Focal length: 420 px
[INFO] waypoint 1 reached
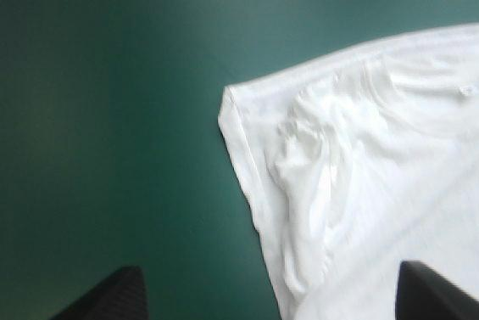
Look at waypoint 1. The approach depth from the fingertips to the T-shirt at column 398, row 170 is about 0.28 metres.
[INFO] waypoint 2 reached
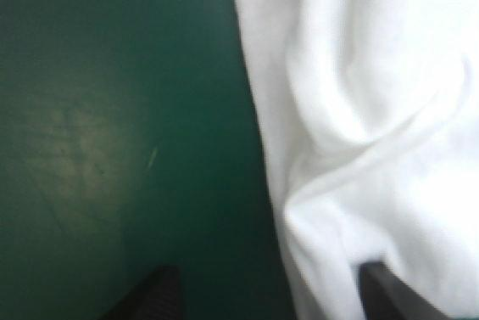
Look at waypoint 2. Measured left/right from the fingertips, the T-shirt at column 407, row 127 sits 0.03 metres right.
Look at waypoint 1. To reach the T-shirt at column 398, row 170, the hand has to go right.
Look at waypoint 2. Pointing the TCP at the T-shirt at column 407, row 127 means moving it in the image up.
